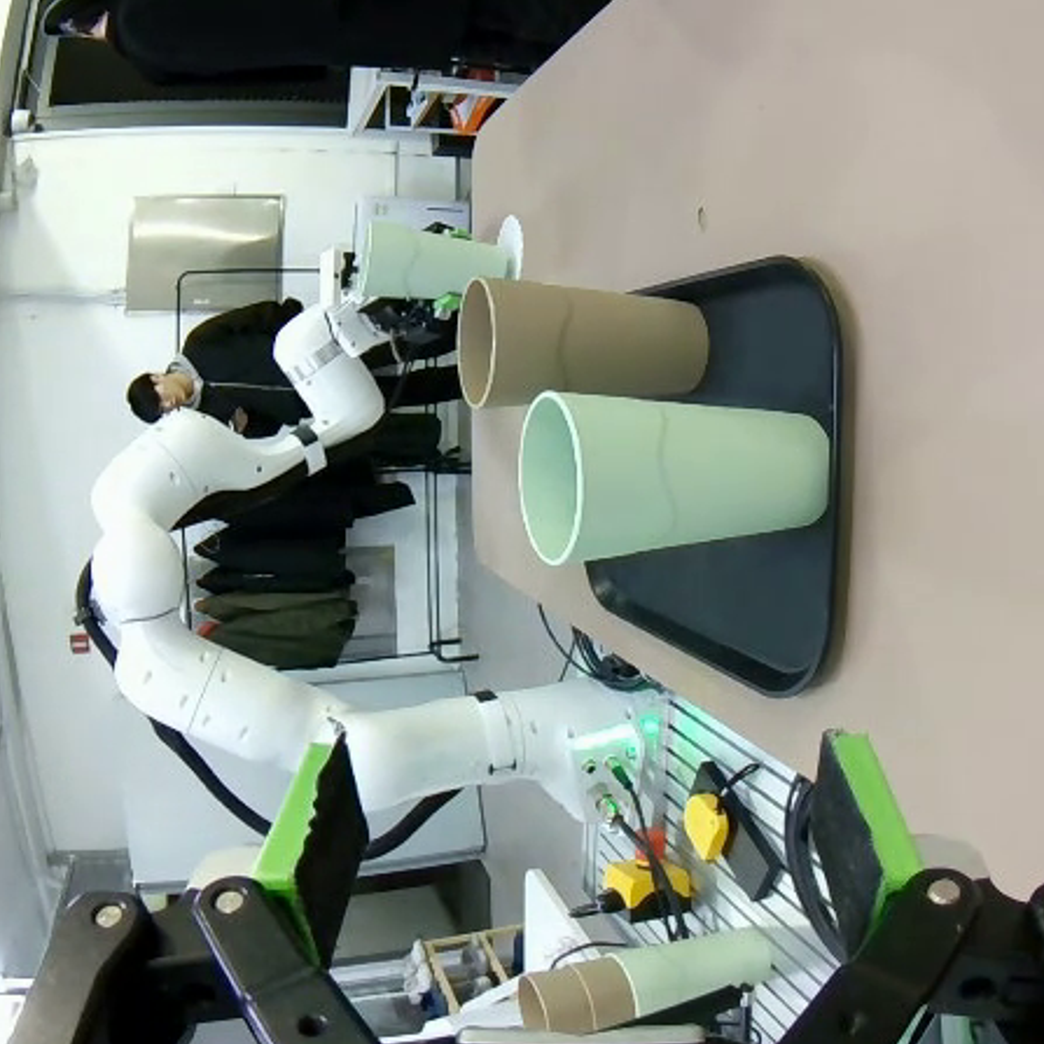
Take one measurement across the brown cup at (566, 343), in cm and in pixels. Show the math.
Actual size ≈ 16.9 cm
Edge pixels: (458, 343), (706, 343)
Size in the image = 706 - 458 = 248 px
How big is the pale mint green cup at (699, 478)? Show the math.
Actual size ≈ 16.9 cm
Edge pixels: (519, 478), (827, 478)
Size in the image = 827 - 519 = 308 px
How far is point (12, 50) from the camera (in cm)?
305.8
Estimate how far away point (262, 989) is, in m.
0.09
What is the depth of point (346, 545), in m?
4.25
